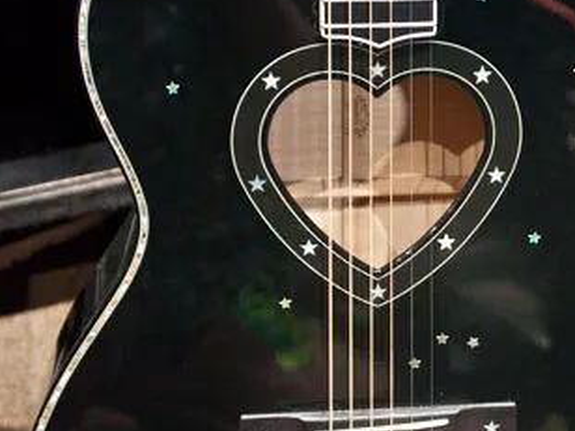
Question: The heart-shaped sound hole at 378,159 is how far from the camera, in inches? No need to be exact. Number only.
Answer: 43

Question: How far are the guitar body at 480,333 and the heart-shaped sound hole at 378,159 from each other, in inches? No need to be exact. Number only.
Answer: 4

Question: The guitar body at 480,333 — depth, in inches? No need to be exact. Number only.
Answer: 43

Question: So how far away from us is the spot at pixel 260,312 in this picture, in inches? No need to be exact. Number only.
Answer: 42

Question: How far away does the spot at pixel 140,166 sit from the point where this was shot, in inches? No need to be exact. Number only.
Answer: 40

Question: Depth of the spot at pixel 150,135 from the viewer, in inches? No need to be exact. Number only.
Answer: 40

